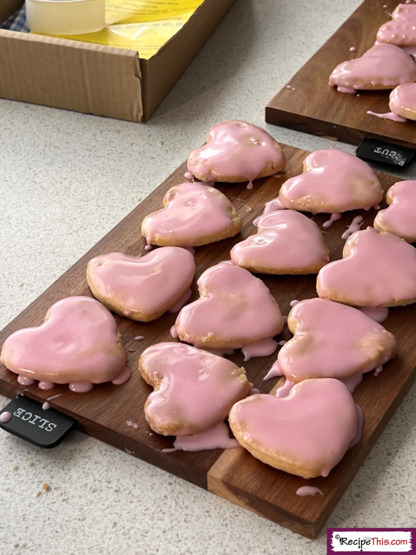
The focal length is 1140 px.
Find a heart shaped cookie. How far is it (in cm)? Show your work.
Pixel: (298, 426)
Opposite edges: (233, 432), (357, 420)
Size in the image = √((357 − 233)² + (432 − 420)²) = 125 px
True size ≈ 7.0 cm
Depth = focal length × true size ÷ size in the image = 1140 × 7.0 ÷ 125 = 63.8 cm
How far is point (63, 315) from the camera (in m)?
0.71
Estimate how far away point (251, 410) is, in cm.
65.1
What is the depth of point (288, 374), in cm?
67.8
